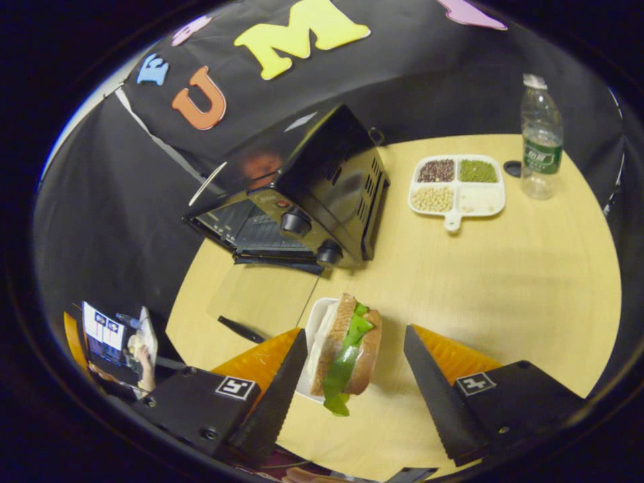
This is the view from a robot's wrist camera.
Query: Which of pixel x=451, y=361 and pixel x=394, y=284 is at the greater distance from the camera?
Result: My answer is pixel x=394, y=284.
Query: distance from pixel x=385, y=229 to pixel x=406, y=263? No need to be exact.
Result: 8 cm or so.
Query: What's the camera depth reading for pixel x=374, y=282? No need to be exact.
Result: About 30 cm.
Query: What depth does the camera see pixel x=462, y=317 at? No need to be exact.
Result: Depth: 20 cm.
